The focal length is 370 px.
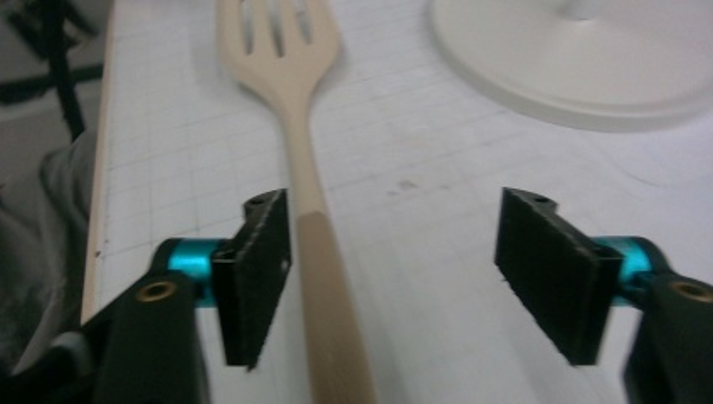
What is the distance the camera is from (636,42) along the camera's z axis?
0.782ft

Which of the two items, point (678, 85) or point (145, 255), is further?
point (678, 85)

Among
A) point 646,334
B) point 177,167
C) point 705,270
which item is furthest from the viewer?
point 177,167

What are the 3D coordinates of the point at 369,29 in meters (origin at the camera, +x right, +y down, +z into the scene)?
(0.010, -0.132, 0.280)

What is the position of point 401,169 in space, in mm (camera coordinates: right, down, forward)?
(25, -18, 204)

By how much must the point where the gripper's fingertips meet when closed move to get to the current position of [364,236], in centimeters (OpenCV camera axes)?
(-0.5, 1.1, 6.9)

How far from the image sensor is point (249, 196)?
0.20m

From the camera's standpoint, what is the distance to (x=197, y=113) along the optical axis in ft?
0.78

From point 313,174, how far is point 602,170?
0.517 feet

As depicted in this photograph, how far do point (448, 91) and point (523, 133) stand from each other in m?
0.06

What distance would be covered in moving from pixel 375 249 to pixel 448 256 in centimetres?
3.4

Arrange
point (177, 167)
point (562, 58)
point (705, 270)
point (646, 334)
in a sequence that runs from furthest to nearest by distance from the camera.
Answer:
1. point (562, 58)
2. point (177, 167)
3. point (705, 270)
4. point (646, 334)

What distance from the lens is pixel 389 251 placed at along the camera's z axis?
176mm

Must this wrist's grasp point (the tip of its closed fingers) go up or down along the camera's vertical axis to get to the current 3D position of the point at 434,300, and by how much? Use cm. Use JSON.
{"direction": "down", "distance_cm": 3.7}

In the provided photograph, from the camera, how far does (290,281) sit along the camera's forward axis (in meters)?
0.17

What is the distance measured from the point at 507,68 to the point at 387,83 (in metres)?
0.08

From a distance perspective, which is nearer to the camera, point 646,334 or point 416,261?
point 646,334

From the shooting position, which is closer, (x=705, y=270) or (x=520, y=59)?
(x=705, y=270)

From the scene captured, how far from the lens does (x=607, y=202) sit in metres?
0.19

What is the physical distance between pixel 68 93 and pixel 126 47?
146mm

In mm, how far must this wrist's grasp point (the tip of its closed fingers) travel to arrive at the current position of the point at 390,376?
72

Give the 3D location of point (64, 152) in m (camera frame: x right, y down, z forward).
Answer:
(-0.266, -0.045, 0.331)

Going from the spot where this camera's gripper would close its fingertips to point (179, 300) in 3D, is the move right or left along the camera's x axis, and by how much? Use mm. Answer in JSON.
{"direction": "left", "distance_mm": 39}

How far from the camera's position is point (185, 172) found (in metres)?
0.21

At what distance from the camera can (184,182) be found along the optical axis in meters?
0.20

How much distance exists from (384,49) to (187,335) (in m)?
0.25

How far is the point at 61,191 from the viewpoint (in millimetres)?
310
